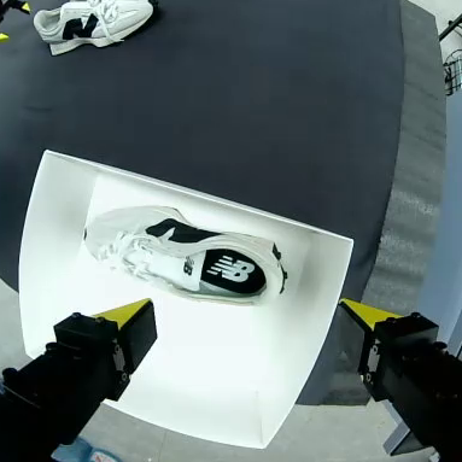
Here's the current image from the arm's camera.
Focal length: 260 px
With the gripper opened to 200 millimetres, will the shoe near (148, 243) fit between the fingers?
Yes.

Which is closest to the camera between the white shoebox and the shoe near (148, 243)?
shoe

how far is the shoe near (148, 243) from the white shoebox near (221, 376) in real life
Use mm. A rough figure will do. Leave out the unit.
265

